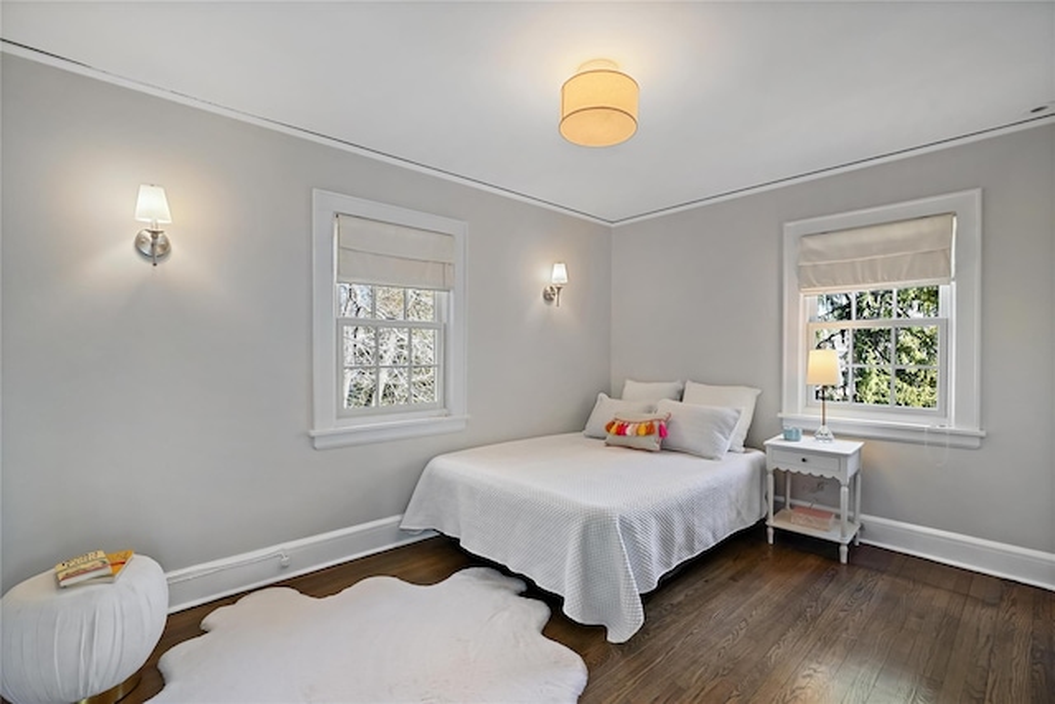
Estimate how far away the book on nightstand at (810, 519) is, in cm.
313.5
